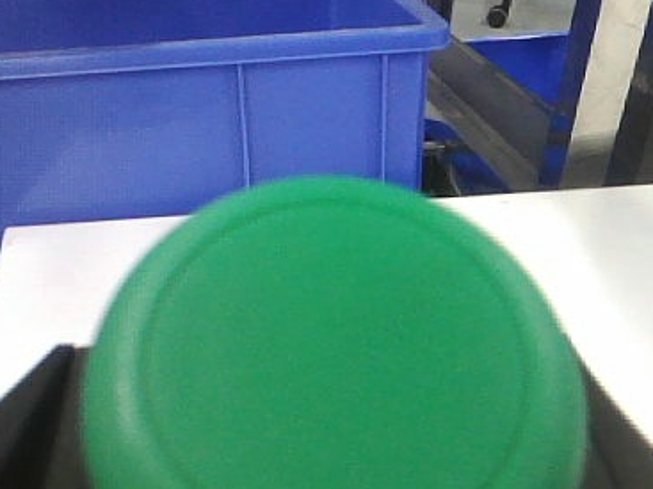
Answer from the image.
The green button located at 337,404 is how far from point 370,169? Answer in centimeters. A rough figure will do. Tell me briefly. Looks like 57 cm.
From the camera, how far is point 171,73? Answer in centimeters. A rough figure will do. Answer in a sentence. I'd estimate 56 cm.
Where along the depth axis is the green button located at 337,404, counting from the camera? Answer in centimeters. A rough figure will do. Answer in a sentence. The camera is 8 cm from the green button located at 337,404.
Tell me if point 6,152 is farther away than point 527,162. No
Based on this photo, what's the distance between point 527,162 and point 328,324? Answer in centimeters. A rough figure will do. Tell me briefly. Close to 76 cm.
